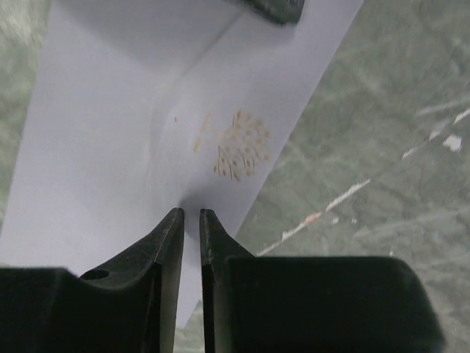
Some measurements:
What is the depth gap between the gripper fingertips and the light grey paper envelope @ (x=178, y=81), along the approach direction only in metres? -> 0.035
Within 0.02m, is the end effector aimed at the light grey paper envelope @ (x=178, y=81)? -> no
